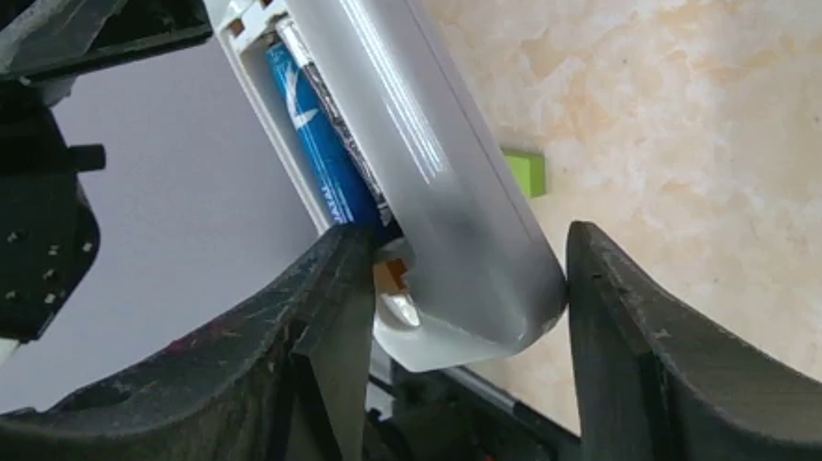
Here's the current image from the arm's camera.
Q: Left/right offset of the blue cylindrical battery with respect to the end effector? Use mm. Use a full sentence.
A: The lateral offset of the blue cylindrical battery from the gripper fingertips is 21 mm to the left.
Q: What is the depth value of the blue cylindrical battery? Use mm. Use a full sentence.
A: The camera sees the blue cylindrical battery at a depth of 143 mm.
